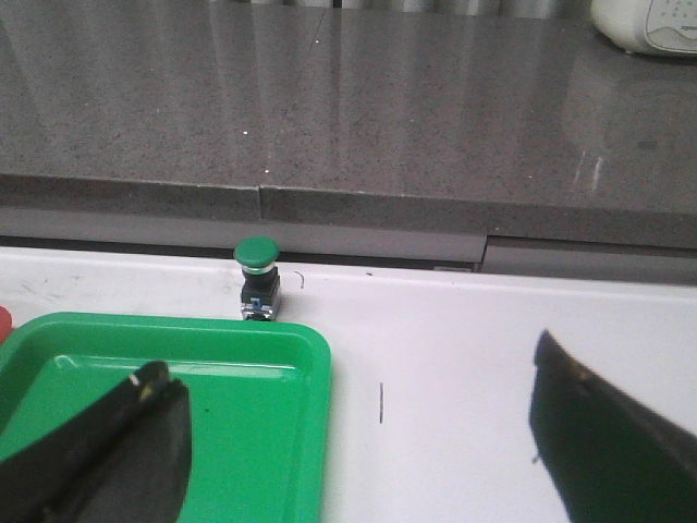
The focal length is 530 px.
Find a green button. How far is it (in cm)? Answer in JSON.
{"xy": [257, 251], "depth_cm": 46.3}
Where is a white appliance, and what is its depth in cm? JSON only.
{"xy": [643, 26], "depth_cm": 77.2}
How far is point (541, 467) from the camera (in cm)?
39.4
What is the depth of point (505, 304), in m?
0.528
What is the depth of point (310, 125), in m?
0.612
